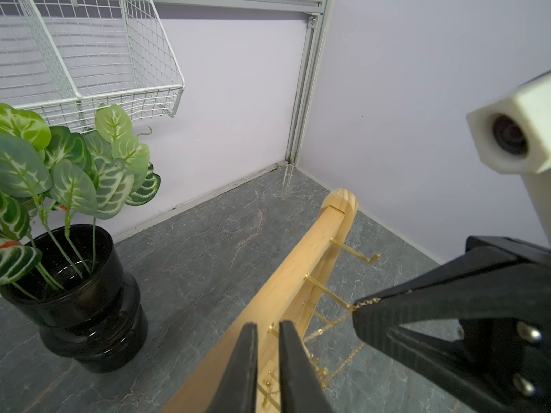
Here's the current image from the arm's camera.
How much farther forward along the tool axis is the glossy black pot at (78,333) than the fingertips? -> 4.2 inches
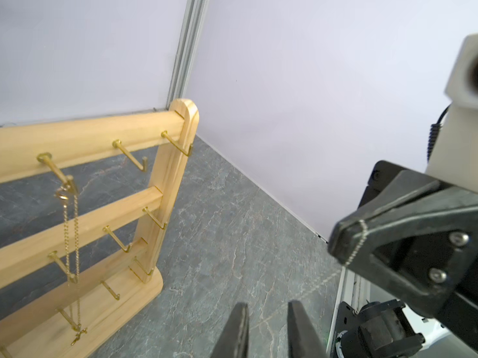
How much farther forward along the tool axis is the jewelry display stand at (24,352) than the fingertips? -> 2.9 inches
